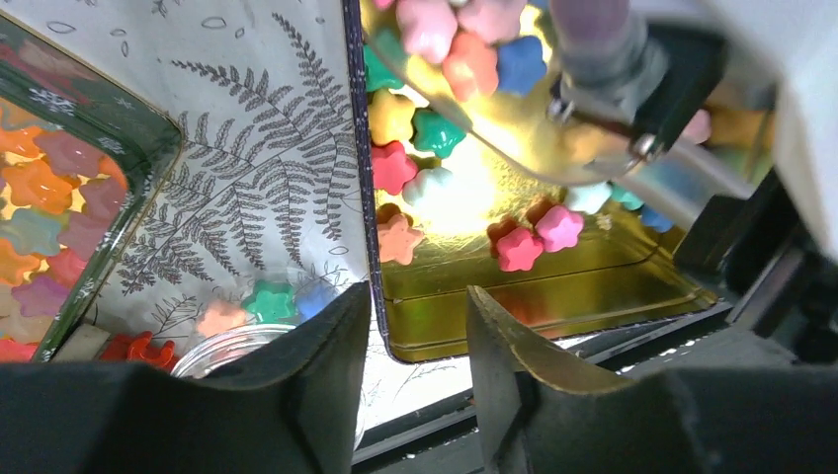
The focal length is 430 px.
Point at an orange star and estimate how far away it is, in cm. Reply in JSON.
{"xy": [399, 237], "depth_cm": 20.2}
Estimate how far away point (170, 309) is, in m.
0.209
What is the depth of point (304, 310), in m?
0.206
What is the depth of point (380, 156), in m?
0.180
